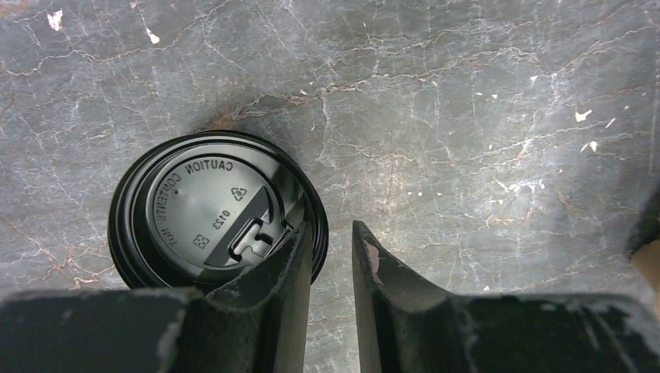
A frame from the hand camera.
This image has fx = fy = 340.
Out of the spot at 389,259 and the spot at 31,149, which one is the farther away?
The spot at 31,149 is further.
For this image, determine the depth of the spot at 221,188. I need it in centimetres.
Approximately 15.4cm.
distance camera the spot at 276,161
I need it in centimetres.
It's roughly 15.3cm from the lens.
